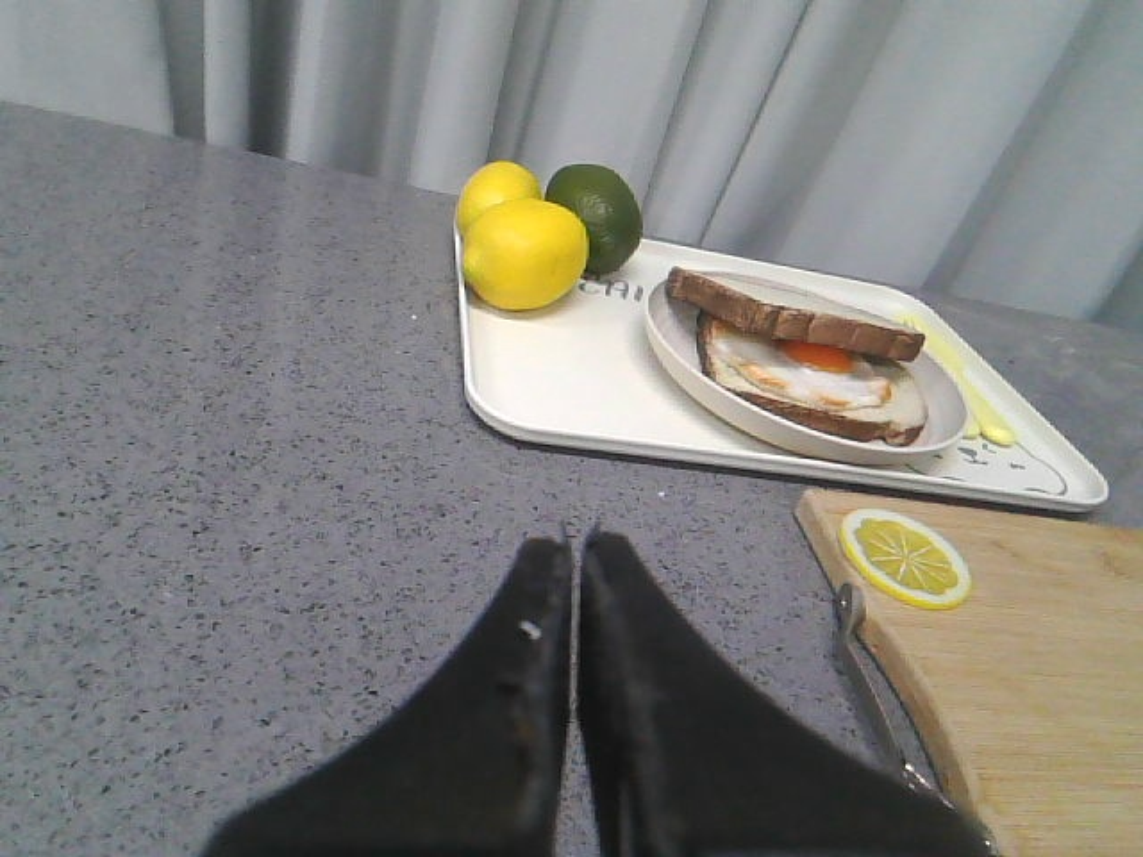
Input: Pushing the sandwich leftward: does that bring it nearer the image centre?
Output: Yes
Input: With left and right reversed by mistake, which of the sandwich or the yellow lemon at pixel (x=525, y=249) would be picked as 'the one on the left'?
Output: The sandwich
